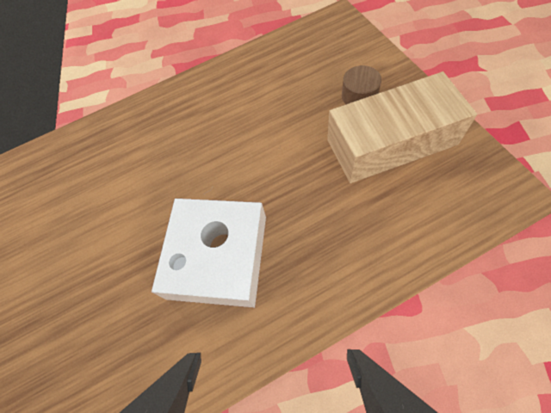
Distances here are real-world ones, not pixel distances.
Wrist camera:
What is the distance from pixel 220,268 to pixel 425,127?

~20 cm.

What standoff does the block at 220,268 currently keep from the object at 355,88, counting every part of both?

~15 cm.

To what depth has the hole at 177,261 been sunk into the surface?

~1 cm.

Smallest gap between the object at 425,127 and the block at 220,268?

~8 cm.

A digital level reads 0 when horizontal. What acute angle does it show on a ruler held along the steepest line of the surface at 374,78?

~0 degrees.

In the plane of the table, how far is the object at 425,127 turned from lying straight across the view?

~19 degrees.

